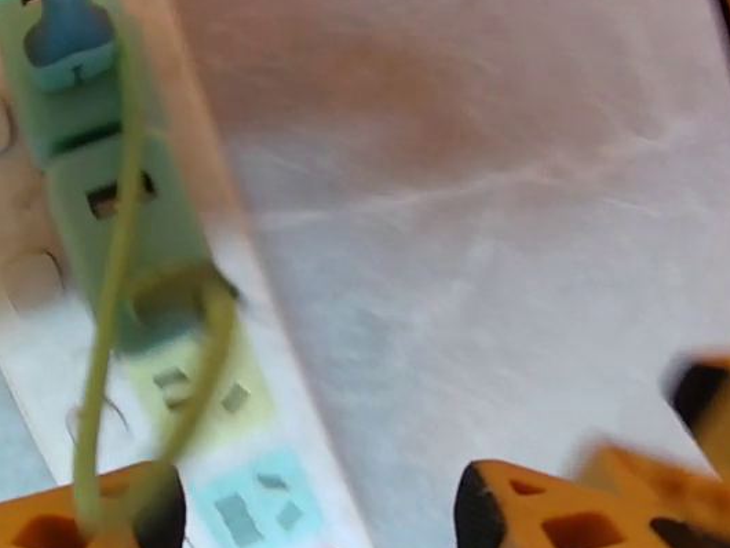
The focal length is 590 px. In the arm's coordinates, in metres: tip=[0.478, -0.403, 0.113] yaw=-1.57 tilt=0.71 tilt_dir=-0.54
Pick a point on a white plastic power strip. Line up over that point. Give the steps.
White plastic power strip: at (273, 518)
Where the gripper would land: (220, 395)
Gap right in the picture ≈ 0.017 m
Gap up in the picture ≈ -0.042 m
Picture right, in the arm's axes = (cos(yaw), sin(yaw)) = (cos(-1.57), sin(-1.57)) = (0.001, -1.000)
Picture up, in the arm's axes = (-sin(yaw), cos(yaw)) = (1.000, 0.001)
Move = gap right · picture right + gap up · picture up = 0.017 · (0.001, -1.000) + (-0.042) · (1.000, 0.001) = (-0.042, -0.017) m
New position = tip + move = (0.478, -0.403) + (-0.042, -0.017) = (0.436, -0.420) m
Distance to move = √((-0.042)² + (-0.017)²) = 0.045 m
Already lined up (within 0.02 m)? 0.045 ≥ 0.02, so no
